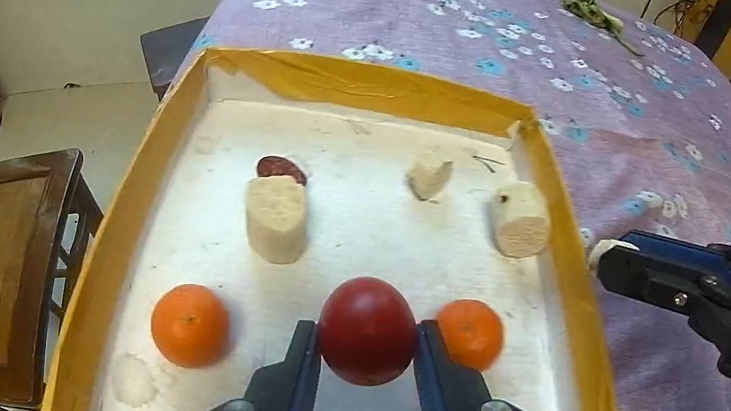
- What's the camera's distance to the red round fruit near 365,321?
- About 10.7 centimeters from the camera.
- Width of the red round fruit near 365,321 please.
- 2.7 centimeters
